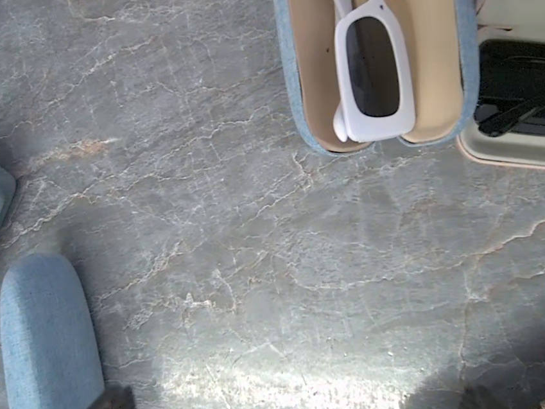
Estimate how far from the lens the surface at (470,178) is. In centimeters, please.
24.0

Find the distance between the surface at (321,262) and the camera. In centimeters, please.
26.7

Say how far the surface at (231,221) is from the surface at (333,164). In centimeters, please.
7.4

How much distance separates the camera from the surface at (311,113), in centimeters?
21.5

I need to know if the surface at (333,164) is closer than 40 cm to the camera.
yes

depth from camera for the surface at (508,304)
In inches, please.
9.4

